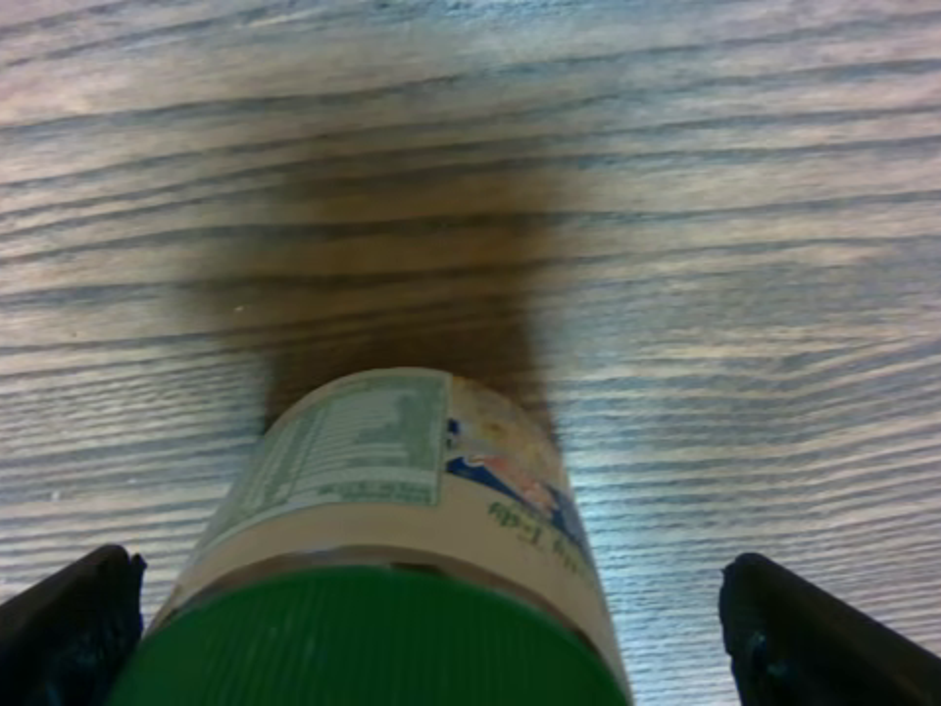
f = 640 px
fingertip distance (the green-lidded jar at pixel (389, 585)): 32 mm
